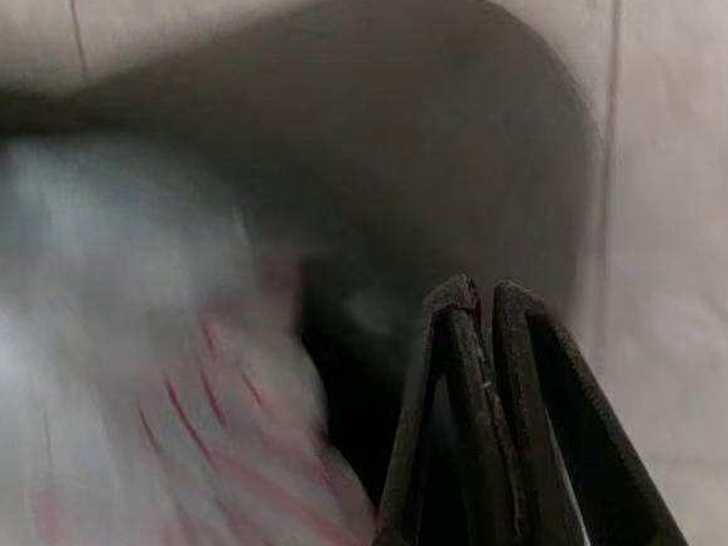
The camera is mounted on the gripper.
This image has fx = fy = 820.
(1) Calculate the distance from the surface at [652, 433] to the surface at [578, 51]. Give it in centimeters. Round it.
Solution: The distance is about 22cm.
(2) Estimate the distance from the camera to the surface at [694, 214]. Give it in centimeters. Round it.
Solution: Estimated at 42cm.
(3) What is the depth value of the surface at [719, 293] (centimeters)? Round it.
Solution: Approximately 43cm.
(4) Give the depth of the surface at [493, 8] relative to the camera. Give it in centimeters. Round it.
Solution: Maybe 41cm.
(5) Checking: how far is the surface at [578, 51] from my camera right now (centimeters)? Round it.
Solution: Around 41cm.
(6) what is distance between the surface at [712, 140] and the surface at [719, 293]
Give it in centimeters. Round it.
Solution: The distance is about 8cm.
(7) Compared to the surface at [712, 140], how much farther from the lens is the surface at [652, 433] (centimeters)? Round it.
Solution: 6cm.
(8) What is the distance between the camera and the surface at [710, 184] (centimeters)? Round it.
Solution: I'd estimate 41cm.
